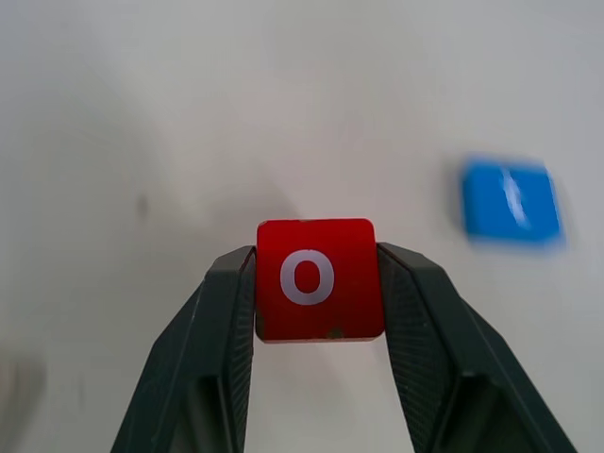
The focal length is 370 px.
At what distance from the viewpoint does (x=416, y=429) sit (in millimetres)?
72

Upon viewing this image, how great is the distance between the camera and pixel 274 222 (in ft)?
0.329

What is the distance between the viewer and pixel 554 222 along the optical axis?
0.141 m

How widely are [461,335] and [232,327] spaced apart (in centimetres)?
3.9

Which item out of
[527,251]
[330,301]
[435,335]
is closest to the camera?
[435,335]

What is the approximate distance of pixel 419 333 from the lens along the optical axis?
0.069 meters

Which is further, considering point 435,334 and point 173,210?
point 173,210

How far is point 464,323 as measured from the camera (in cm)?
6.5

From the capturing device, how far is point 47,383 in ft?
0.380

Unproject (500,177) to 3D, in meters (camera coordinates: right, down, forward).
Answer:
(0.081, -0.019, 0.148)

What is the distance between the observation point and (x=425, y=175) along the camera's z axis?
154 millimetres

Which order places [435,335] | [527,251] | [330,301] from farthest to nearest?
[527,251] > [330,301] > [435,335]

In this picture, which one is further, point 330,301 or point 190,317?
point 330,301

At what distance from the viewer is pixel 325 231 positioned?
98mm

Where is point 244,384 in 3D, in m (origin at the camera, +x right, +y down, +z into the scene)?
(-0.010, 0.032, 0.074)

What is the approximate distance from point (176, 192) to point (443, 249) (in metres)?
0.107

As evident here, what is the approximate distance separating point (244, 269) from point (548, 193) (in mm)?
129

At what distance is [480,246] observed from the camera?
142mm

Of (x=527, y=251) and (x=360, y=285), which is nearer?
(x=360, y=285)

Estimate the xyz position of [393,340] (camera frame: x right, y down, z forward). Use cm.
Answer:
(2.2, 2.6, 8.6)

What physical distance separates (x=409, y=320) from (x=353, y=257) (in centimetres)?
2.6

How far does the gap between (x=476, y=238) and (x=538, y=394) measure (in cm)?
9.2
